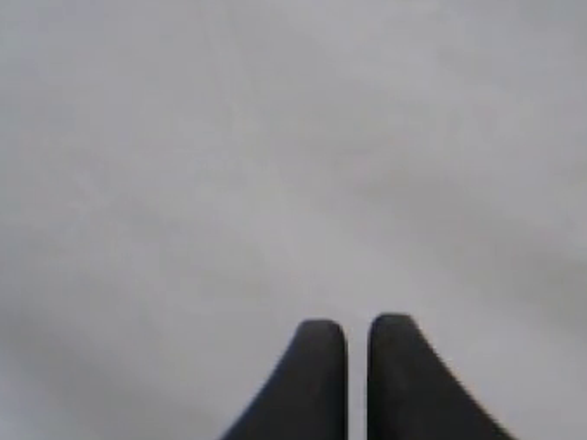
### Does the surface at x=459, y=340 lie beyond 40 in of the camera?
no

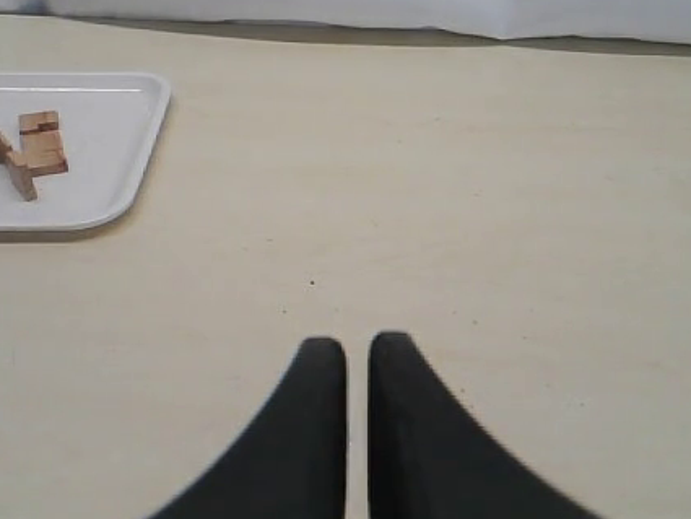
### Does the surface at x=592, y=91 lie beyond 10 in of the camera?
yes

